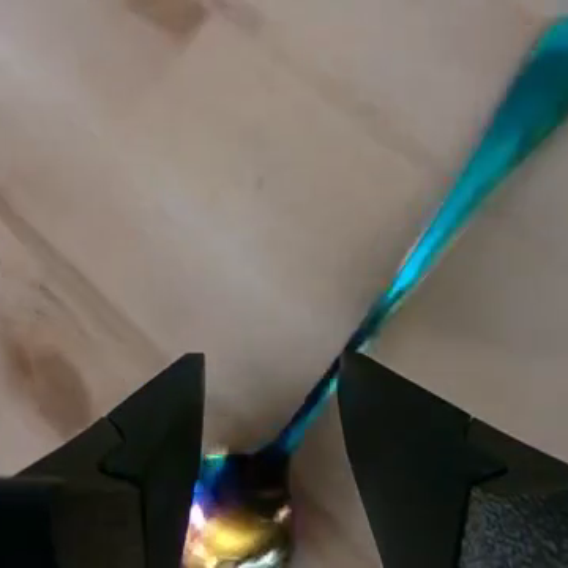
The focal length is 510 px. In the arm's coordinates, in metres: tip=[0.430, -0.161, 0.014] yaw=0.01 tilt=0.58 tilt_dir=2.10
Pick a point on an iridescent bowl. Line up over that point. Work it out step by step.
Iridescent bowl: at (237, 521)
Going straight down, the gripper lands at: (293, 375)
Error right in the image ≈ -0.012 m
Error up in the image ≈ -0.033 m
Image right, in the arm's axes = (cos(yaw), sin(yaw)) = (cos(0.01), sin(0.01)) = (1.000, 0.010)
Image up, in the arm's axes = (-sin(yaw), cos(yaw)) = (-0.010, 1.000)
Move = error right × image right + error up × image up = -0.012 × (1.000, 0.010) + (-0.033) × (-0.010, 1.000) = (-0.012, -0.033) m
Target = tip + move = (0.430, -0.161) + (-0.012, -0.033) = (0.418, -0.194) m
Length of the move = √((-0.012)² + (-0.033)²) = 0.035 m
Lined up to begin with (within 0.02 m)? 0.035 ≥ 0.02, so no
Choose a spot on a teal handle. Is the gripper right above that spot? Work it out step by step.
Teal handle: at (482, 158)
Going straight down, the gripper lands at: (293, 375)
Error right in the image ≈ 0.045 m
Error up in the image ≈ 0.049 m
Image right, in the arm's axes = (cos(yaw), sin(yaw)) = (cos(0.01), sin(0.01)) = (1.000, 0.010)
Image up, in the arm's axes = (-sin(yaw), cos(yaw)) = (-0.010, 1.000)
Move = error right × image right + error up × image up = 0.045 × (1.000, 0.010) + 0.049 × (-0.010, 1.000) = (0.045, 0.049) m
Target = tip + move = (0.430, -0.161) + (0.045, 0.049) = (0.475, -0.112) m
Length of the move = √(0.045² + 0.049²) = 0.067 m
Lined up (within 0.02 m)? 0.067 ≥ 0.02, so no
